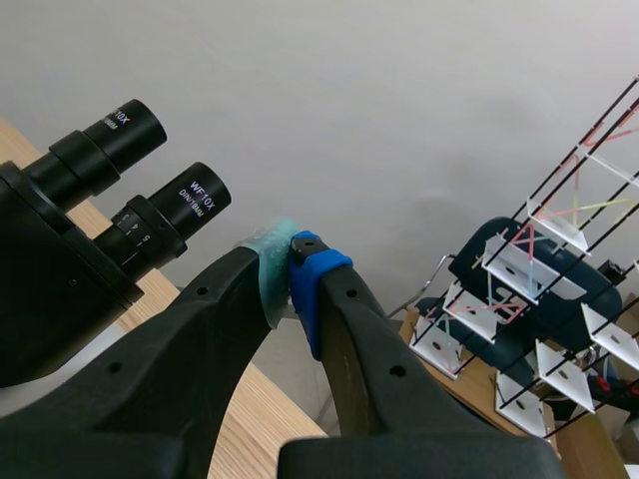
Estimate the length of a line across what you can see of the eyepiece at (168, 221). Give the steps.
Real size ~ 2.8 cm
Edge pixels: (143, 196), (186, 239)
Apparent size = sqrt((186 - 143)**2 + (239 - 196)**2) = 61 px
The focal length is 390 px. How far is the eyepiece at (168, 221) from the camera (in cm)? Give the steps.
Depth = focal length * real size / apparent size = 390 * 2.8 / 61 = 17.9 cm
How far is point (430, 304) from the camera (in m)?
1.252
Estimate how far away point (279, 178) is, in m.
1.218
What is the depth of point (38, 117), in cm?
102.3
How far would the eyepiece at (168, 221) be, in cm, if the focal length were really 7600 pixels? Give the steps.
Depth = focal length * real size / apparent size = 7600 * 2.8 / 61 = 348.9 cm
